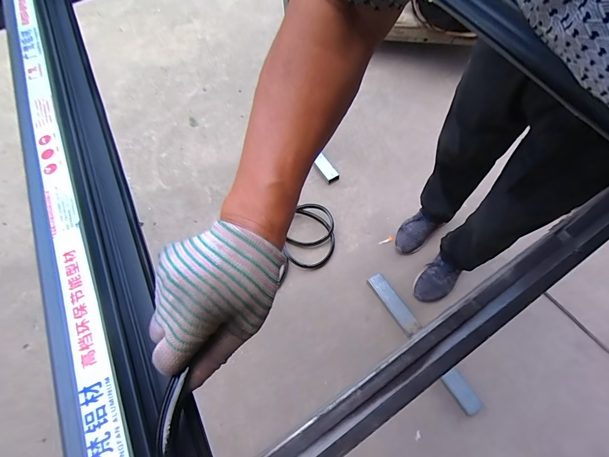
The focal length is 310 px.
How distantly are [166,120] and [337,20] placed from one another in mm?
1473

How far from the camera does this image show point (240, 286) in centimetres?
23.7

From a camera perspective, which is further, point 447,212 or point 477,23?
point 447,212

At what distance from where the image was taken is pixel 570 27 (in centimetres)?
21.6

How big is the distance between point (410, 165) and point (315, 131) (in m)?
1.17

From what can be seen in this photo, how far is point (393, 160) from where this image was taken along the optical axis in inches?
52.93

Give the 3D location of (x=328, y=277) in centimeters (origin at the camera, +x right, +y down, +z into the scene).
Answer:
(8.7, 18.2, 114.2)

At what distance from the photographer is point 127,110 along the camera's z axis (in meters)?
1.57

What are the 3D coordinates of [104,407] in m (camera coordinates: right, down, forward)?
(-0.132, 0.118, 0.205)

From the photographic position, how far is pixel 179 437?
0.764ft

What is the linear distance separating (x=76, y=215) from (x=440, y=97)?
1.55 m

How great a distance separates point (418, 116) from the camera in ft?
4.66

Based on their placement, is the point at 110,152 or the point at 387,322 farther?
the point at 387,322

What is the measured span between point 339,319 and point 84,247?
3.024ft

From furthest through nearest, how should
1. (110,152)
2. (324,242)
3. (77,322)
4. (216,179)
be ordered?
(216,179), (324,242), (110,152), (77,322)

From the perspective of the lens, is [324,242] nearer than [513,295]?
No

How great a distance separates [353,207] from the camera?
1.28 metres

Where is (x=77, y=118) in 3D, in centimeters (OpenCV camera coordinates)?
(-26.4, -12.8, 36.0)

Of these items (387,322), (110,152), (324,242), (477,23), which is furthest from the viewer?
(324,242)

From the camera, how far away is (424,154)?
4.499ft

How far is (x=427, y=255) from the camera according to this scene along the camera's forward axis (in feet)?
3.81

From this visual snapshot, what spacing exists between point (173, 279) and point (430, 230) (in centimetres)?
109.5

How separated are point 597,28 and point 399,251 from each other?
101.9cm
